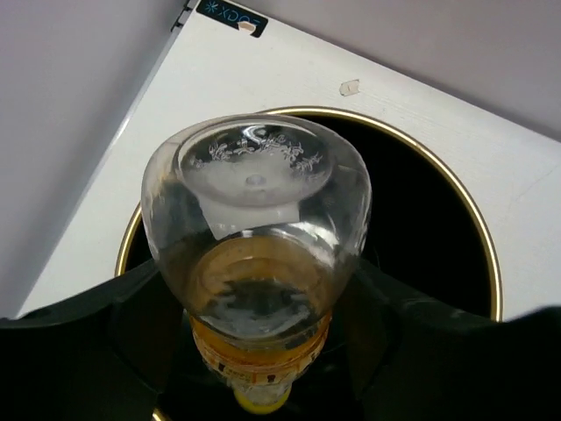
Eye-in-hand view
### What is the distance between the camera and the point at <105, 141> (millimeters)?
511 mm

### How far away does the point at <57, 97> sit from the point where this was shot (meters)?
0.419 m

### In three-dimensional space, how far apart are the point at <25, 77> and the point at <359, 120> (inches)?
14.7 in

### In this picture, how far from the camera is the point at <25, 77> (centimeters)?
37.2 cm

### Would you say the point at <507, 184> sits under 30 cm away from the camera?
No

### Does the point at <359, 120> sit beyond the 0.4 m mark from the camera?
No

